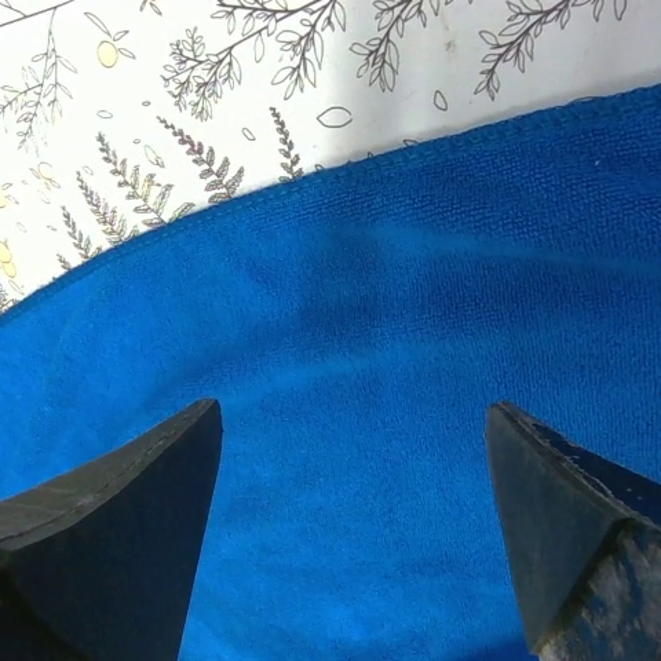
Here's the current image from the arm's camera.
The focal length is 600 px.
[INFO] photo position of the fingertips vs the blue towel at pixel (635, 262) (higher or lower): Lower
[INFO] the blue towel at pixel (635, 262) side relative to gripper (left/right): Right
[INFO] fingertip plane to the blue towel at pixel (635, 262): 2.3 centimeters
